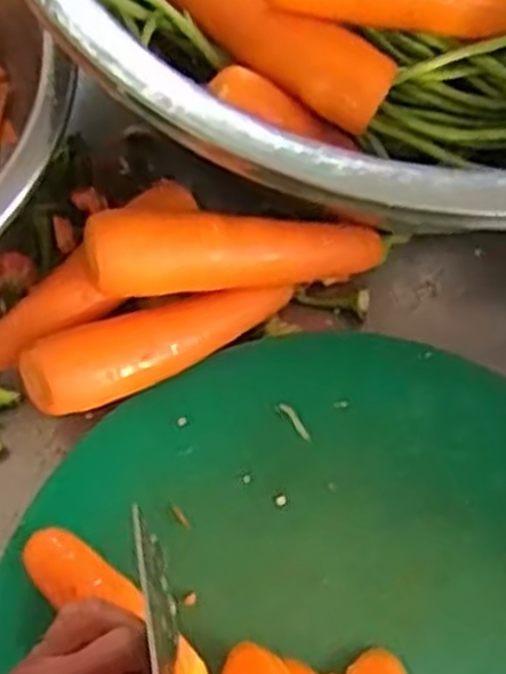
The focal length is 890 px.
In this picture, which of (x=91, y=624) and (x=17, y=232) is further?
(x=17, y=232)

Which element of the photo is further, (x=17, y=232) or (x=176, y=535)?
(x=17, y=232)

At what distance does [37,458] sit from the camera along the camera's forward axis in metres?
0.584

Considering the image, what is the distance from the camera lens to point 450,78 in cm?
56.4

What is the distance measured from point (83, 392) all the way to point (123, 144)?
207 mm

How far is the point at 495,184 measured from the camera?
45.0 centimetres

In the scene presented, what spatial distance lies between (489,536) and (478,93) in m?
0.279

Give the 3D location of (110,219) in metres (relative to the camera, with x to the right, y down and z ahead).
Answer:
(-0.082, -0.067, 0.519)

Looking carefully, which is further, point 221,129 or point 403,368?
point 403,368

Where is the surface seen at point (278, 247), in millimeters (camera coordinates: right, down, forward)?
(16, -55, 550)

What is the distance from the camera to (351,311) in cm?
61.4

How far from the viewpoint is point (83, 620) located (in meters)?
0.457

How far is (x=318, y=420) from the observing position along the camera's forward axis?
1.842ft

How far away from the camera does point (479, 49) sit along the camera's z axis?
1.799ft

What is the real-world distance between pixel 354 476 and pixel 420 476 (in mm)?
42

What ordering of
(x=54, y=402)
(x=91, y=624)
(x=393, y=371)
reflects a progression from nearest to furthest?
(x=91, y=624) < (x=54, y=402) < (x=393, y=371)

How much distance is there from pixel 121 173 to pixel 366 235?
0.172m

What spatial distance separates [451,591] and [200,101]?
31.9 cm

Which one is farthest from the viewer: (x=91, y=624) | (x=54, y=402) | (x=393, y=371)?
(x=393, y=371)

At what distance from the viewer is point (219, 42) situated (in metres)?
0.544

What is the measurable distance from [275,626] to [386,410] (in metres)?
0.149

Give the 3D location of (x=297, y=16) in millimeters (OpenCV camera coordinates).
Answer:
(26, -184, 512)

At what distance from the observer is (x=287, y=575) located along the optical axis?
21.01 inches
